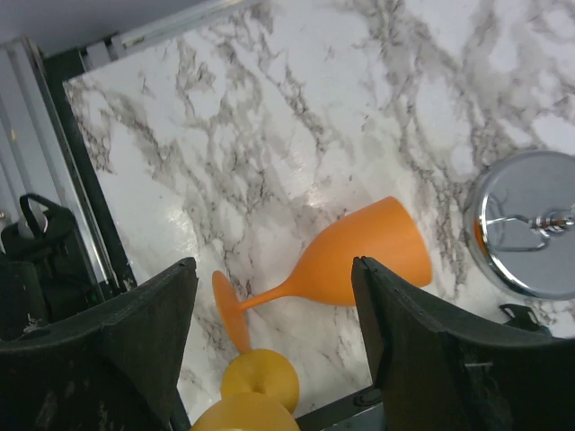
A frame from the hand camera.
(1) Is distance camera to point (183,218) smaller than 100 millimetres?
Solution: No
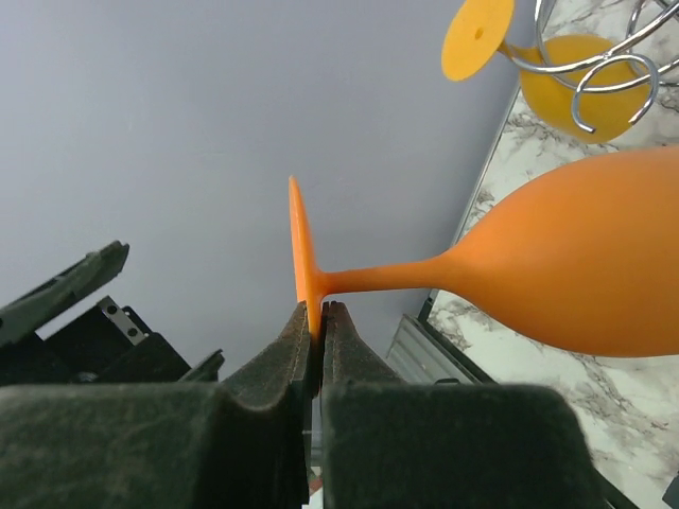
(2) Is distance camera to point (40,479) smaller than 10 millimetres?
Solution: No
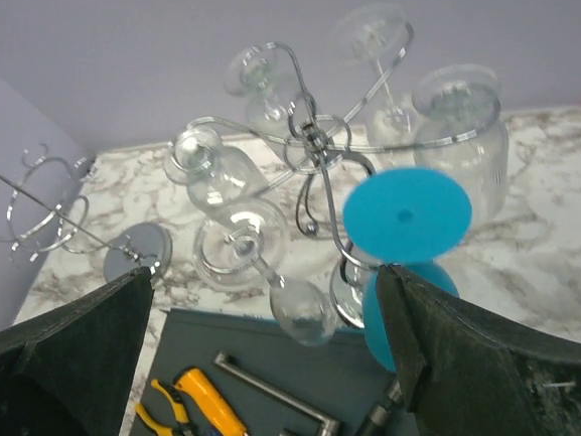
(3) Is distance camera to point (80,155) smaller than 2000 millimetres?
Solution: Yes
